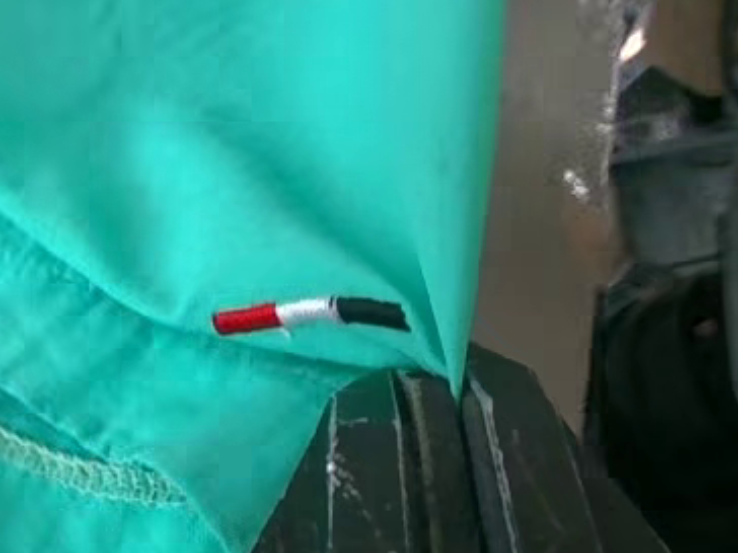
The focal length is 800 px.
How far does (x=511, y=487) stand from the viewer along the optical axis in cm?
6.5

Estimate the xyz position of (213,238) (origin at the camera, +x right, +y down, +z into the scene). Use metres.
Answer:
(-0.021, -0.005, 0.110)

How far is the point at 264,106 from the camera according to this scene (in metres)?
0.122

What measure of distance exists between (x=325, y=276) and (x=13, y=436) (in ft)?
0.151

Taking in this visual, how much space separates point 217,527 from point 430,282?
0.038 m

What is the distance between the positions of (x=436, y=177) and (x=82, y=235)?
1.98 inches

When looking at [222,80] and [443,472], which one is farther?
[222,80]

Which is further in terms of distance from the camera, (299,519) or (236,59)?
(236,59)

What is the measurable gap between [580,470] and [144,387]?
0.204ft

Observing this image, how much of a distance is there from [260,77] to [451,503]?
0.081m

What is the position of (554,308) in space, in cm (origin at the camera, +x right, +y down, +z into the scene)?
(4.7, 0.8, 20.4)

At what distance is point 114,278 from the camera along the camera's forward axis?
107 millimetres

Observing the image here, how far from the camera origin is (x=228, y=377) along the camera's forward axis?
106mm

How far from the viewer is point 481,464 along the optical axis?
0.067m

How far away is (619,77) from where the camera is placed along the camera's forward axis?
0.908 feet

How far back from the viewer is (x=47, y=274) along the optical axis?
110mm

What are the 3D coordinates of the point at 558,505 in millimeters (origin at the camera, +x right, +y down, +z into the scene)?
(15, 18, 63)

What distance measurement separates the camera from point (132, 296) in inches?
4.20

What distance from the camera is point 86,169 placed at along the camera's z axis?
113 mm

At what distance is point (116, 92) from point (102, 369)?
0.140ft

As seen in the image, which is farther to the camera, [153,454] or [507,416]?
[153,454]
